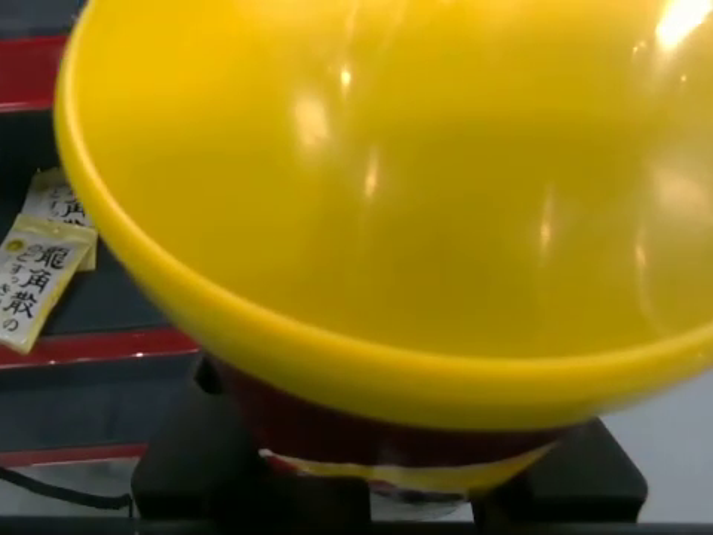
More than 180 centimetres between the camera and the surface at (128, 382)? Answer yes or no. No.
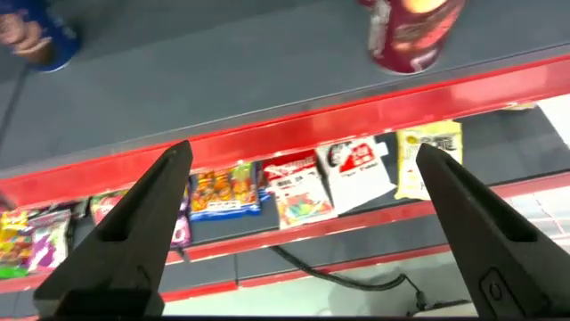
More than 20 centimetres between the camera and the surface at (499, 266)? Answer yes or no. No.
